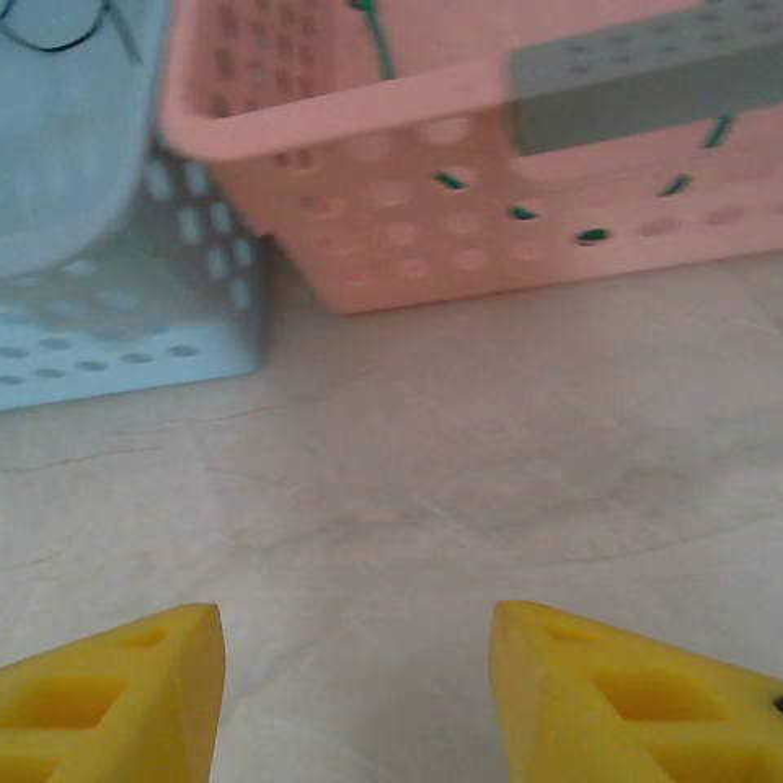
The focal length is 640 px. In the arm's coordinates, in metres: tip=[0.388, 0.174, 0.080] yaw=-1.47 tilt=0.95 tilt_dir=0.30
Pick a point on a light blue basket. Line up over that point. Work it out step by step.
Light blue basket: at (28, 256)
Spot straight below the gripper: (430, 665)
Error right in the picture ≈ -0.056 m
Error up in the picture ≈ 0.068 m
Picture right, in the arm's axes = (cos(yaw), sin(yaw)) = (cos(-1.47), sin(-1.47)) = (0.101, -0.995)
Picture up, in the arm's axes = (-sin(yaw), cos(yaw)) = (0.995, 0.101)
Move = error right × picture right + error up × picture up = -0.056 × (0.101, -0.995) + 0.068 × (0.995, 0.101) = (0.062, 0.063) m
New position = tip + move = (0.388, 0.174) + (0.062, 0.063) = (0.450, 0.237) m
Distance to move = √(0.062² + 0.063²) = 0.088 m
Already lined up (within 0.02 m)? 0.088 ≥ 0.02, so no
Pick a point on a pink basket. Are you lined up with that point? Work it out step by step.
Pink basket: at (331, 154)
Spot straight below the gripper: (430, 665)
Error right in the picture ≈ 0.001 m
Error up in the picture ≈ 0.085 m
Picture right, in the arm's axes = (cos(yaw), sin(yaw)) = (cos(-1.47), sin(-1.47)) = (0.101, -0.995)
Picture up, in the arm's axes = (-sin(yaw), cos(yaw)) = (0.995, 0.101)
Move = error right × picture right + error up × picture up = 0.001 × (0.101, -0.995) + 0.085 × (0.995, 0.101) = (0.085, 0.008) m
New position = tip + move = (0.388, 0.174) + (0.085, 0.008) = (0.473, 0.182) m
Distance to move = √(0.085² + 0.008²) = 0.085 m
Lined up (within 0.02 m)? 0.085 ≥ 0.02, so no
